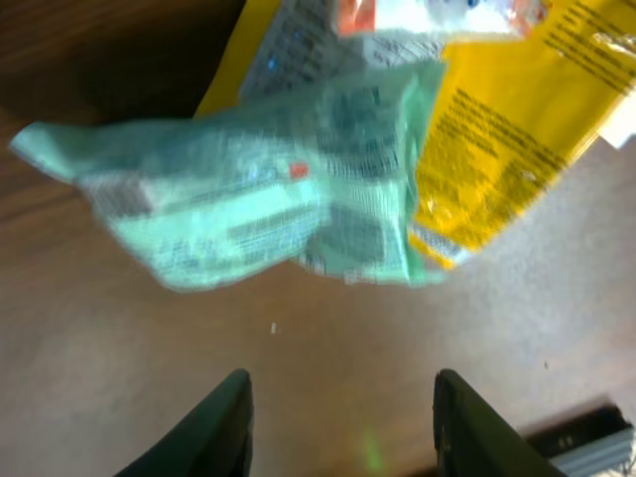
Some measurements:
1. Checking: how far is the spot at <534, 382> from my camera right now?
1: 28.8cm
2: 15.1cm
1
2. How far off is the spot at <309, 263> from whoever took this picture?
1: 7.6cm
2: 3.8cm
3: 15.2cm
3
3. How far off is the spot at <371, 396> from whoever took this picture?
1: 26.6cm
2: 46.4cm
1
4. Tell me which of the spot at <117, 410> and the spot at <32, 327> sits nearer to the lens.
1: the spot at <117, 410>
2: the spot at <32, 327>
2
